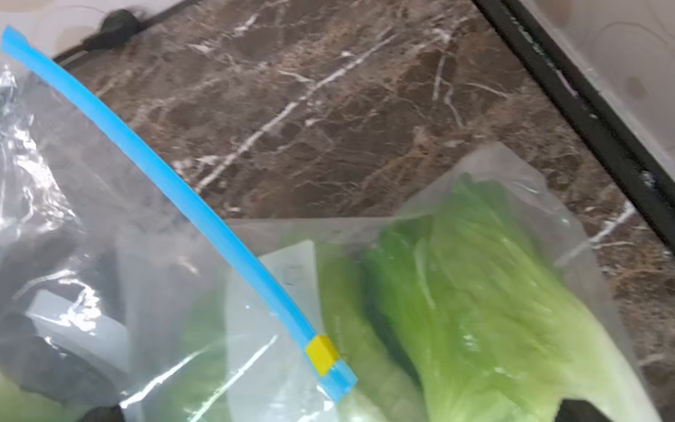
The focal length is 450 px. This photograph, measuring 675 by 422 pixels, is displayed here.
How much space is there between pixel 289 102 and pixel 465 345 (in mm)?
261

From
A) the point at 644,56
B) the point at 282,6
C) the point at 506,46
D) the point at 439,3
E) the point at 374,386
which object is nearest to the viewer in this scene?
the point at 374,386

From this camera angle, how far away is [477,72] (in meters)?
0.364

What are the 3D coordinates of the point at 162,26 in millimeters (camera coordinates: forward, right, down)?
(469, -188, -187)

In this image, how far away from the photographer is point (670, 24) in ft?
0.953

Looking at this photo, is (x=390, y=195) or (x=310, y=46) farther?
(x=310, y=46)

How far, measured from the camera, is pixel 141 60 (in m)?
0.458

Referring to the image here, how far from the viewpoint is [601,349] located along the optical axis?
8.15 inches

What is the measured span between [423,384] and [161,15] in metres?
0.463

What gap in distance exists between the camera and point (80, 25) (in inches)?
19.34

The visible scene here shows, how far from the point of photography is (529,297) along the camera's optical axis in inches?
8.44

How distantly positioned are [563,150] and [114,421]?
1.066 ft

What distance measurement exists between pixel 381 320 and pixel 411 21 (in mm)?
279

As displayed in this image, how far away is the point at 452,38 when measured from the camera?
38.1cm

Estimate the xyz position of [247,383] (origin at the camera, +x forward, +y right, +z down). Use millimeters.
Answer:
(223, -43, 77)

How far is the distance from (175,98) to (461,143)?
0.273 m

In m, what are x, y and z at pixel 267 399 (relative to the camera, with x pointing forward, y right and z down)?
(0.220, -0.033, 0.083)

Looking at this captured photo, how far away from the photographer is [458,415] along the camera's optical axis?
209mm

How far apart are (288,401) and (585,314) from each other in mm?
146

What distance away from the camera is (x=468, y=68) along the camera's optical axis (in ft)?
1.205

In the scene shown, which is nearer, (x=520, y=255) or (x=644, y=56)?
(x=520, y=255)

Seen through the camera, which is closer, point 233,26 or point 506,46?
point 506,46

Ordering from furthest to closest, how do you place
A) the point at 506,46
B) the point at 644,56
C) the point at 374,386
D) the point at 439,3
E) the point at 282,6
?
the point at 282,6, the point at 439,3, the point at 506,46, the point at 644,56, the point at 374,386
